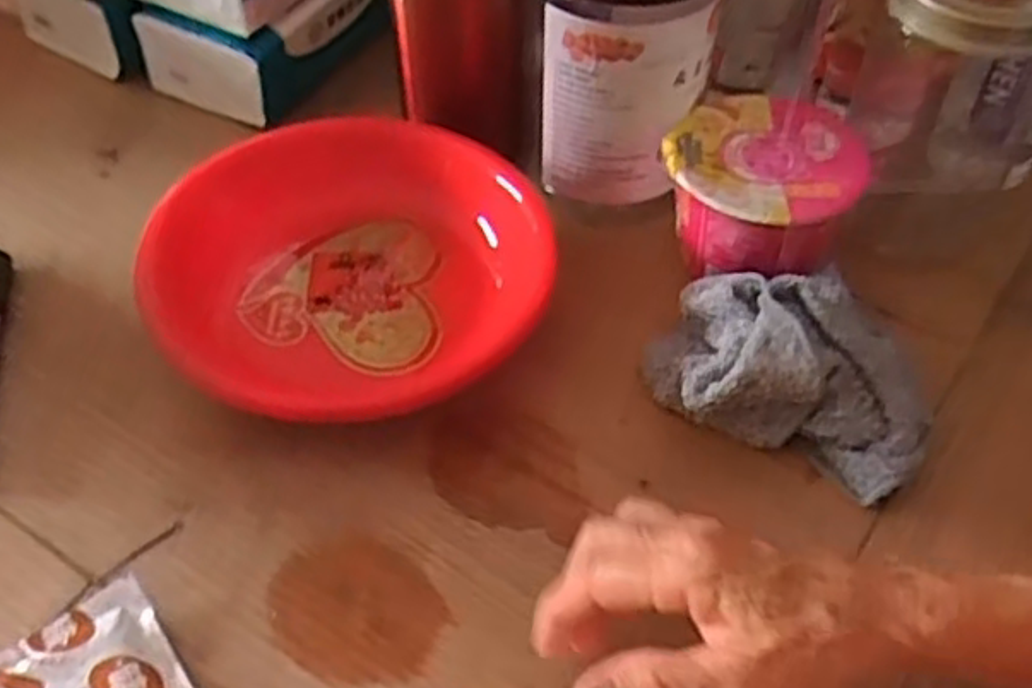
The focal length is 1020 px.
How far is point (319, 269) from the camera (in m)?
0.493
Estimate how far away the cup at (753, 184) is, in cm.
53.2
